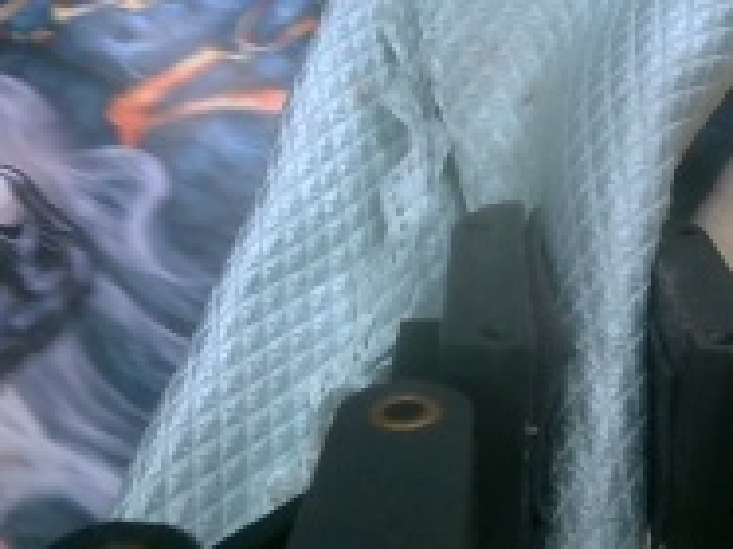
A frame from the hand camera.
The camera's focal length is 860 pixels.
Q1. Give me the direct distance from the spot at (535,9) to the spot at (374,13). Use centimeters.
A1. Around 2.1 centimeters.

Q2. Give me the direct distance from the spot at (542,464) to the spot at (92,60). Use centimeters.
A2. Around 9.7 centimeters.

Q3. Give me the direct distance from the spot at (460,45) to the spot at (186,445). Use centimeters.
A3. Around 5.7 centimeters.

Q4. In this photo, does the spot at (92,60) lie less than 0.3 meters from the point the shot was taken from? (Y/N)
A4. Y.

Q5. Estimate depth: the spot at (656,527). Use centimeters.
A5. Around 7.6 centimeters.

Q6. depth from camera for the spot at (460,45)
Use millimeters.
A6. Around 106 millimeters.

